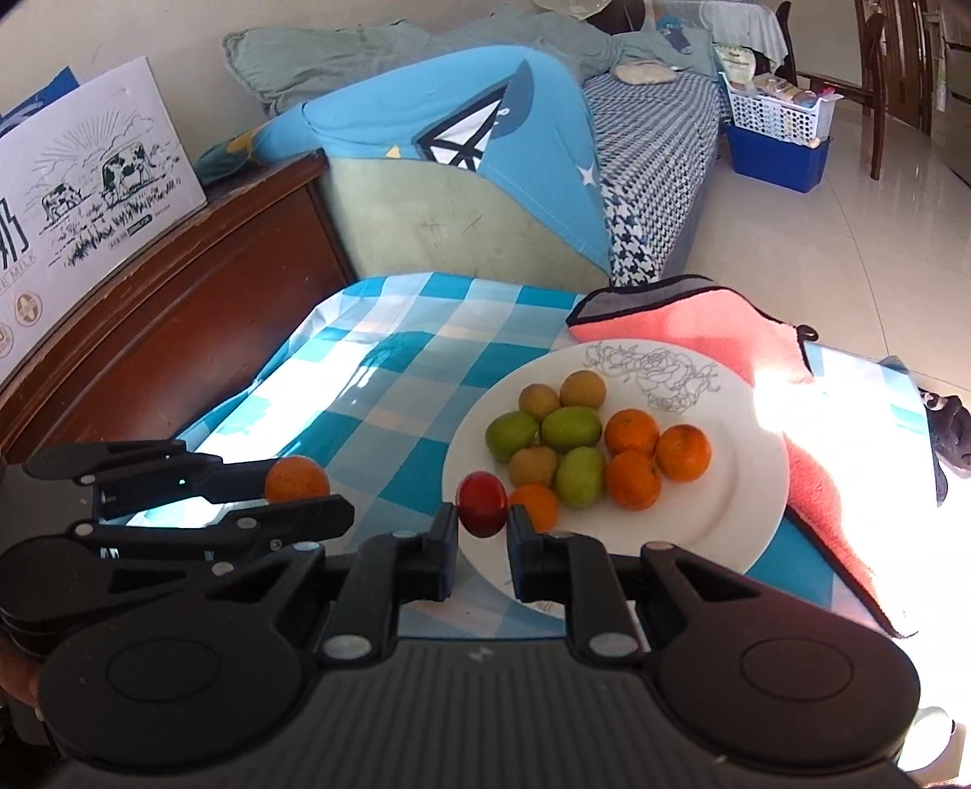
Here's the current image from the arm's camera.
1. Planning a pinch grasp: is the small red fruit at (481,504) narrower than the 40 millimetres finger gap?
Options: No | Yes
Yes
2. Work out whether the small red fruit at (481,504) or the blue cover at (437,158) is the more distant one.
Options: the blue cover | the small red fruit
the blue cover
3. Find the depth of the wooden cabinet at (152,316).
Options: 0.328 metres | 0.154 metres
0.328 metres
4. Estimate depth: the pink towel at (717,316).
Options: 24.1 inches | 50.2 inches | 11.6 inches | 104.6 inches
11.6 inches
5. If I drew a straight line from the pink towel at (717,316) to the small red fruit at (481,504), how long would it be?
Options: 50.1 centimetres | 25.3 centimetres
25.3 centimetres
